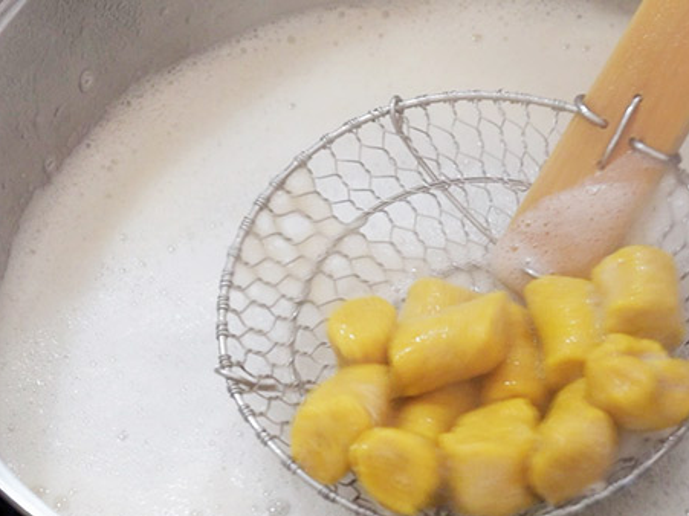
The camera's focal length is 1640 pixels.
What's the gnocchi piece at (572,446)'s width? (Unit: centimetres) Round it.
~2cm
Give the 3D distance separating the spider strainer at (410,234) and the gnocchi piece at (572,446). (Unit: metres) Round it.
~0.11m
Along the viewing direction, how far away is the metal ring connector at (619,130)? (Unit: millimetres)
~408mm
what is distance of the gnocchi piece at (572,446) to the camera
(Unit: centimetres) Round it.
~36cm
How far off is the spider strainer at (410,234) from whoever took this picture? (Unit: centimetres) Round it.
~45cm
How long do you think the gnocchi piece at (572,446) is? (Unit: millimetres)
~28mm
